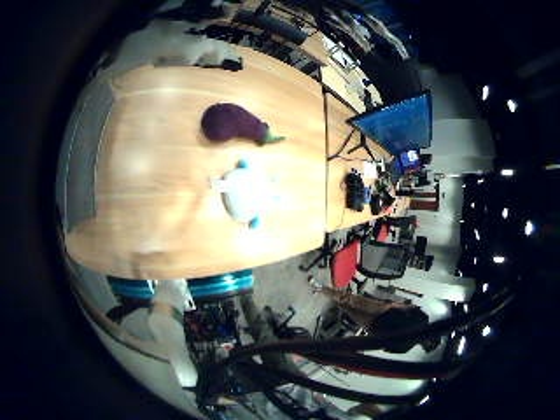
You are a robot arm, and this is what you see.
the spot at pixel [382, 230] observed depth (cm) = 170.7
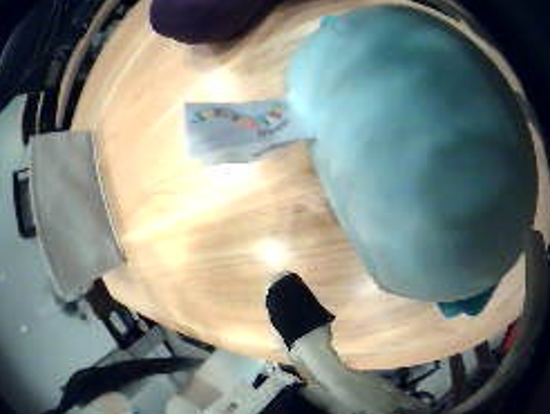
the wooden table near [193, 253] observed depth (cm) = 17.5
